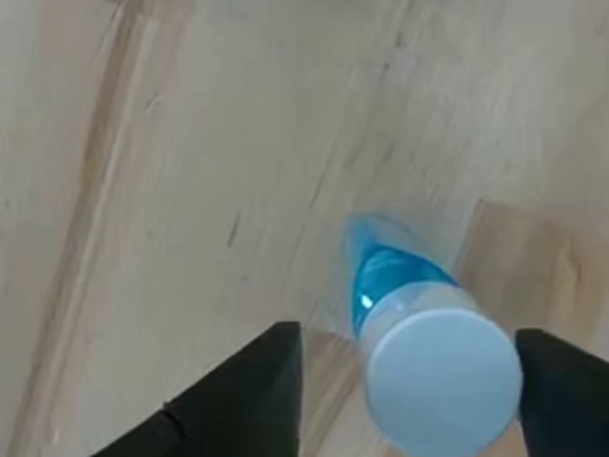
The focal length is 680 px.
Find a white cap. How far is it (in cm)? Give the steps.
Position in the image: (441, 355)
Endpoints: (380, 427), (488, 320)
Span in the image = √((488 - 380)² + (427 - 320)²) = 152 px
Physical span ≈ 2.0 cm
Depth = focal length · physical span / span in the image = 680 · 2.0 / 152 = 8.9 cm
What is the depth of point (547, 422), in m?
0.09
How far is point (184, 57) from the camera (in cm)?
17.5
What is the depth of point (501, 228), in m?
0.18
